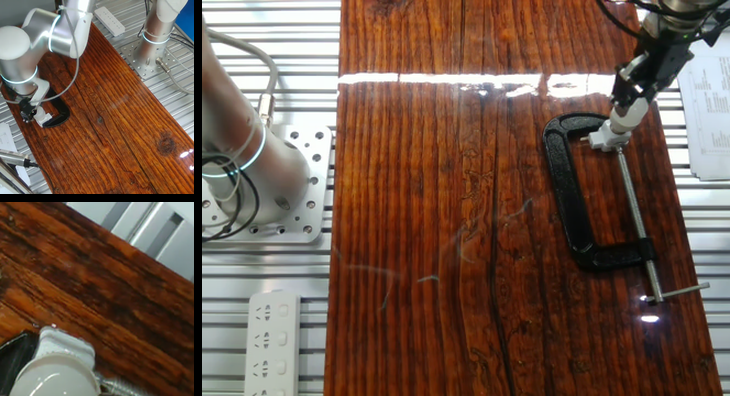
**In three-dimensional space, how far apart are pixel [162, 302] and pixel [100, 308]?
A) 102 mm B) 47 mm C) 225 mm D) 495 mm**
B) 47 mm

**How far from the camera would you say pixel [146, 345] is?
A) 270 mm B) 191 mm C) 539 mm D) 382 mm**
D) 382 mm

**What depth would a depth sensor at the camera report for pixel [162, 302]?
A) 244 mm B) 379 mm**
B) 379 mm

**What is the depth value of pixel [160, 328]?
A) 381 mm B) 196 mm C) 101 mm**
A) 381 mm

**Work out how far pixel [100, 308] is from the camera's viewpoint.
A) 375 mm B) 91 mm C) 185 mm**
A) 375 mm

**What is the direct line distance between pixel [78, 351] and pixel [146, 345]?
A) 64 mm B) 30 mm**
A) 64 mm

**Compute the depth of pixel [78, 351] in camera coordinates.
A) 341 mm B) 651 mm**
A) 341 mm

